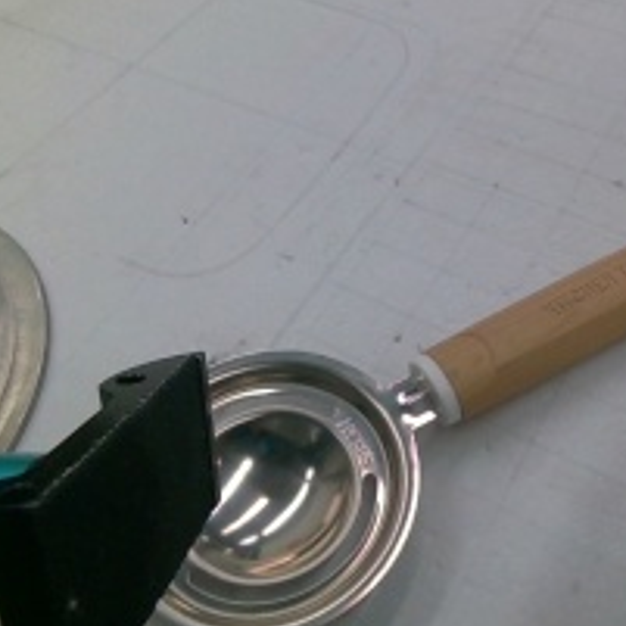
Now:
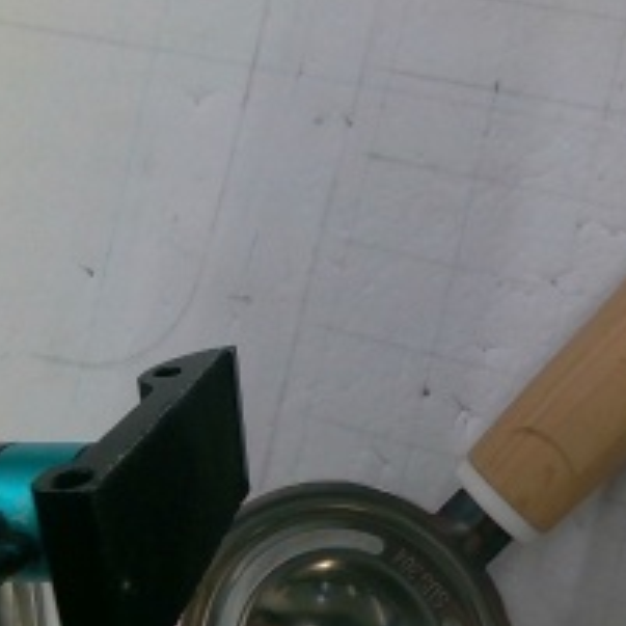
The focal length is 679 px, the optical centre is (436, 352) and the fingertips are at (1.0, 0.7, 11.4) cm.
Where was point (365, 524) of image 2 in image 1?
[329, 392]
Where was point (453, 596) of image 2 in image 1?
[377, 457]
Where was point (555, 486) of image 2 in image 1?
[479, 369]
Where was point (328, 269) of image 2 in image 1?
[355, 253]
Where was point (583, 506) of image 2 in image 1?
[494, 423]
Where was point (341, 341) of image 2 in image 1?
[347, 295]
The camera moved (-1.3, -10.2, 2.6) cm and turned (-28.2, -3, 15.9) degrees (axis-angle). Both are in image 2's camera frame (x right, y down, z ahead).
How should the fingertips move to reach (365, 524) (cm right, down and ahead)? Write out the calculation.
Match in image 1: (329, 392)
Lens distortion: small
Without the rotation = (329, 392) rotated by (28.2, 3, -15.9) degrees = (324, 70)
Parallax in y = 70 − 524 = -454 px
Pixels from centre = 70 − 352 = -282 px
Depth = (focal length × move down − pixels from centre × move ahead) / parallax = (679 × (-10.2) − (-282) × 2.6) / (-454) = (-6925.8 − (-733.2)) / (-454) = -6192.6 / (-454) = 13.6 cm
Right of the camera = (x − centre x) × depth / focal length = (365 − 436) × 13.6 / 679 = -1.4 cm
Down from the camera = (y − centre y) × depth / focal length = (524 − 352) × 13.6 / 679 = 3.4 cm
From the fingertips = (right, down, depth) − fingertips = (-1.4, 3.4, 13.6) − (1.0, 0.7, 11.4) = (-2.4, 2.7, 2.2) cm
Between the fingers? no
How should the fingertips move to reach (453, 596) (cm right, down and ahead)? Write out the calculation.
Match in image 1: (377, 457)
Lens distortion: small
Without the rotation = (377, 457) rotated by (28.2, 3, -15.9) degrees = (395, 125)
Parallax in y = 125 − 596 = -471 px
Pixels from centre = 125 − 352 = -227 px
Depth = (focal length × move down − pixels from centre × move ahead) / parallax = (679 × (-10.2) − (-227) × 2.6) / (-471) = (-6925.8 − (-590.2)) / (-471) = -6335.6 / (-471) = 13.5 cm
Right of the camera = (x − centre x) × depth / focal length = (453 − 436) × 13.5 / 679 = 0.3 cm
Down from the camera = (y − centre y) × depth / focal length = (596 − 352) × 13.5 / 679 = 4.9 cm
From the fingertips = (right, down, depth) − fingertips = (0.3, 4.9, 13.5) − (1.0, 0.7, 11.4) = (-0.7, 4.2, 2.1) cm
Between the fingers? no
